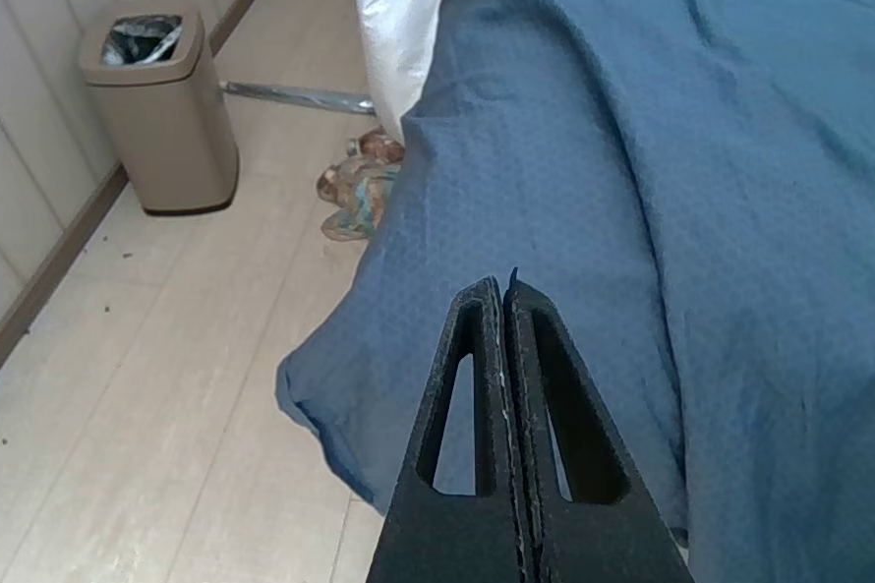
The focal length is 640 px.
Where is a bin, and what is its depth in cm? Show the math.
Pixel: (156, 94)
Endpoints: (104, 123), (221, 91)
Span in the image = √((221 − 104)² + (123 − 91)²) = 121 px
Real span ≈ 20.3 cm
Depth = focal length × real span / span in the image = 640 × 20.3 / 121 = 107.4 cm
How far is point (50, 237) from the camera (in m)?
1.10
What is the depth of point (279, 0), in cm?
176.7
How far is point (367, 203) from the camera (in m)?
1.25
